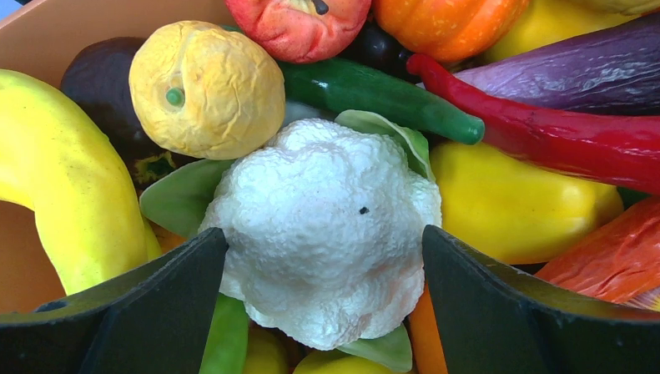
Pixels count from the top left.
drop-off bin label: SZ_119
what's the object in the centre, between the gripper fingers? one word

cauliflower

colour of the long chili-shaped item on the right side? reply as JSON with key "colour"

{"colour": "red"}

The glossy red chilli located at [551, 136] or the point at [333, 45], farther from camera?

Out of the glossy red chilli located at [551, 136] and the point at [333, 45], the one further from the camera is the point at [333, 45].

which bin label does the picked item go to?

SZ_119

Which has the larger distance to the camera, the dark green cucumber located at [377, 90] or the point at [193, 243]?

Of the dark green cucumber located at [377, 90] and the point at [193, 243], the more remote from the camera is the dark green cucumber located at [377, 90].

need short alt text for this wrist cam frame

Gripper over assorted fake produce

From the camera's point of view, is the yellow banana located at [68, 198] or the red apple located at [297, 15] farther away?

Comparing the red apple located at [297, 15] with the yellow banana located at [68, 198], the object at greater depth is the red apple.

